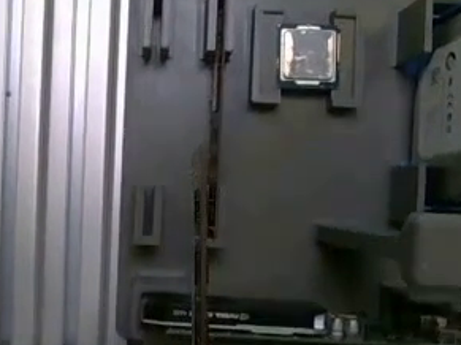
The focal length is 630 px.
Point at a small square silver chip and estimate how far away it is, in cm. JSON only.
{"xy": [306, 45], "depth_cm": 35.8}
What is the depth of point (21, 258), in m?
0.374
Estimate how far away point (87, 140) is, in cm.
37.4
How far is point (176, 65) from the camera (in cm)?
36.7
